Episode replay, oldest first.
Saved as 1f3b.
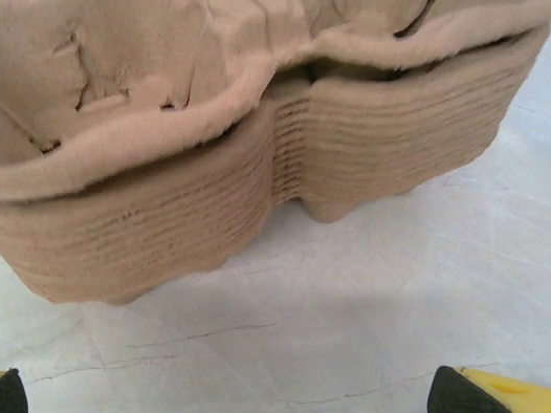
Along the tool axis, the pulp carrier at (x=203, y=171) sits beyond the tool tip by 4.1 cm.
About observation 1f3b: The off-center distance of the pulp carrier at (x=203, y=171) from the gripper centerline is 0.6 cm to the left.
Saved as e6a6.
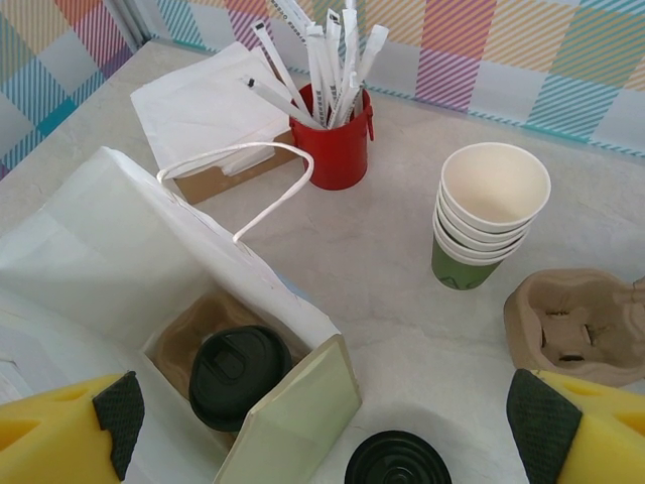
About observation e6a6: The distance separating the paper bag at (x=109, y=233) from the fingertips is 26.7 cm.
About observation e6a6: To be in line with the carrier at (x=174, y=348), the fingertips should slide 16.1 cm to the left.
